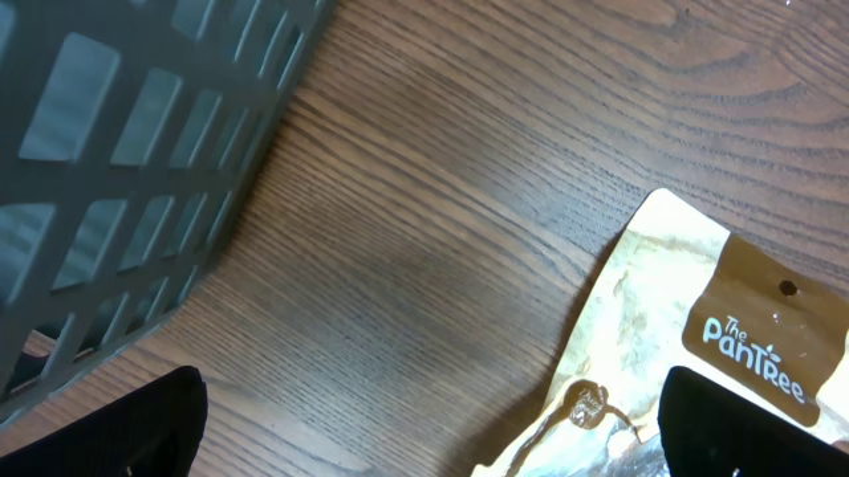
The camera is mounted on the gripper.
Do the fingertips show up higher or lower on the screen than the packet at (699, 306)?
Lower.
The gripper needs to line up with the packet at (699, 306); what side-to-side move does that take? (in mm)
Right 129 millimetres.
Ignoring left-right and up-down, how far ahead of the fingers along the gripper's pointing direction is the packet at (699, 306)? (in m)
0.096 metres.
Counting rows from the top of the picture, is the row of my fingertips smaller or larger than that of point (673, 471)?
Smaller.
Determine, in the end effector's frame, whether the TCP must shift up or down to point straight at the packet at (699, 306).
Down.
